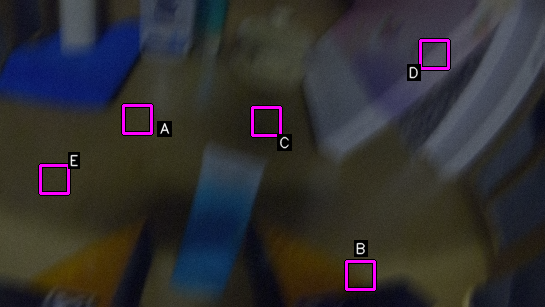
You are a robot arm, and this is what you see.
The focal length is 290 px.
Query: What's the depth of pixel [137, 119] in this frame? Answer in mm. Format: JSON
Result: {"estimate_mm": 227}
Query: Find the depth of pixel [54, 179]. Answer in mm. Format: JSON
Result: {"estimate_mm": 165}
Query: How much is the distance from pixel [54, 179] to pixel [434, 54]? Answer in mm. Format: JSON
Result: {"estimate_mm": 289}
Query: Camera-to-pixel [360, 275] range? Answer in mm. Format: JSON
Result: {"estimate_mm": 181}
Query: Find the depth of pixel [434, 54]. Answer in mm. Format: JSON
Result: {"estimate_mm": 171}
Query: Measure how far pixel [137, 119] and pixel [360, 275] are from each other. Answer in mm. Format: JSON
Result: {"estimate_mm": 226}
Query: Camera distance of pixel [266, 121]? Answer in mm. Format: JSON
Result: {"estimate_mm": 266}
